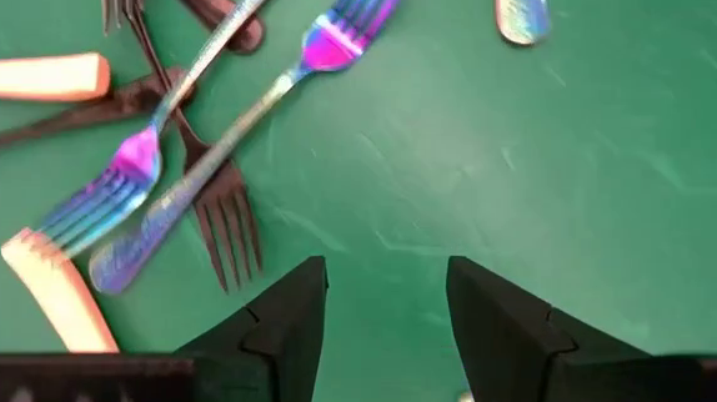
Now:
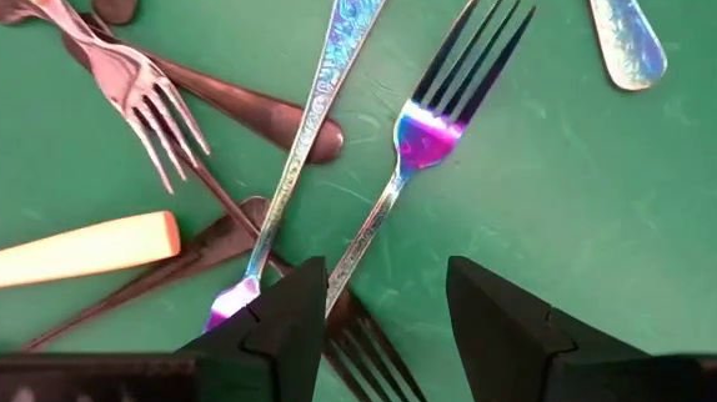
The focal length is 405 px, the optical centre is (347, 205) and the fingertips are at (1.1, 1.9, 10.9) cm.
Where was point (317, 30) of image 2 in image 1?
out of view
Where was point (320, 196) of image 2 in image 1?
[232, 80]
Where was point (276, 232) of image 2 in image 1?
[184, 98]
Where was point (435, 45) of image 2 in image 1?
out of view
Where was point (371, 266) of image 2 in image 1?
[256, 148]
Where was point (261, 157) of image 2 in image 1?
[193, 37]
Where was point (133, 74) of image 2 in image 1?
out of view
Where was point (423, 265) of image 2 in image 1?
[301, 157]
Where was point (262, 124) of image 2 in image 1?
[202, 10]
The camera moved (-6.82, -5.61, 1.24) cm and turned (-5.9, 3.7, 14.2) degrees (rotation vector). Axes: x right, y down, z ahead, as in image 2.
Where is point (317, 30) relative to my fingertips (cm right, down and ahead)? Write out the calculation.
Same point in image 1: out of view, so can't triangulate
Depth ≈ 15.8 cm
Right of the camera = (x - centre x) × depth / focal length = (317 - 347) × 15.8 / 405 = -1.2 cm
Down from the camera = (y - centre y) × depth / focal length = (30 - 205) × 15.8 / 405 = -6.8 cm
From the fingertips = (right, down, depth) - fingertips = (-1.2, -6.8, 15.8) - (1.1, 1.9, 10.9) = (-2.3, -8.7, 4.9) cm
Between the fingers? no
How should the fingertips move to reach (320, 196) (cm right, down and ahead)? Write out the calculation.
Same point in image 1: (232, 80)
Lens distortion: small
Without the rotation = (232, 80) rotated by (5.9, -3.7, -14.2) degrees = (164, 67)
Shift in x = 164 - 320 = -156 px
Pixels from centre = 164 - 347 = -183 px
Depth = (focal length × move right - pixels from centre × move ahead) / shift = (405 × (-6.82) - (-183) × 1.24) / (-156) = (-2762.1 - (-226.92)) / (-156) = -2535.18 / (-156) = 16.3 cm
Right of the camera = (x - centre x) × depth / focal length = (320 - 347) × 16.3 / 405 = -1.1 cm
Down from the camera = (y - centre y) × depth / focal length = (196 - 205) × 16.3 / 405 = -0.4 cm
From the fingertips = (right, down, depth) - fingertips = (-1.1, -0.4, 16.3) - (1.1, 1.9, 10.9) = (-2.2, -2.3, 5.4) cm
Between the fingers? no
